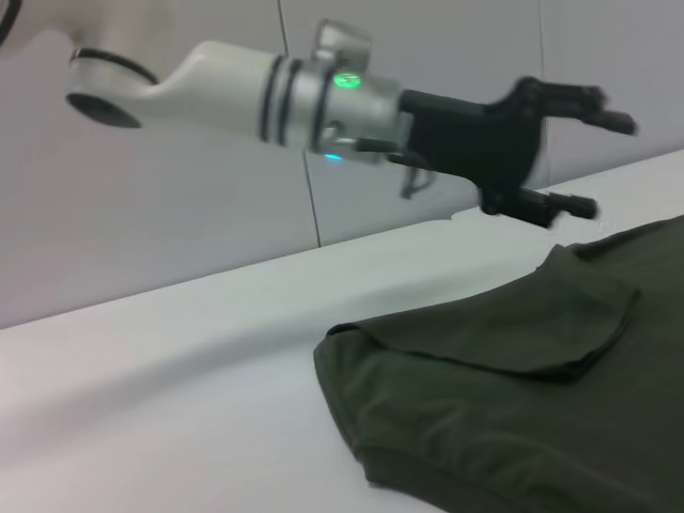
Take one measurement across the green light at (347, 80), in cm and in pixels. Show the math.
Actual size ≈ 2.0 cm
Endpoints: (333, 80), (361, 80)
Apparent size = 361 - 333 = 28 px
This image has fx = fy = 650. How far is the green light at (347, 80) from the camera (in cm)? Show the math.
Depth = focal length × actual size / apparent size = 650 × 2.0 / 28 = 46.4 cm
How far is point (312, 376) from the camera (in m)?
0.486
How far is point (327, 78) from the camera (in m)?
0.447
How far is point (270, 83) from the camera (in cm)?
44.2
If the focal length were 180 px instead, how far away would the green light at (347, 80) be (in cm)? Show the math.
Depth = focal length × actual size / apparent size = 180 × 2.0 / 28 = 12.9 cm
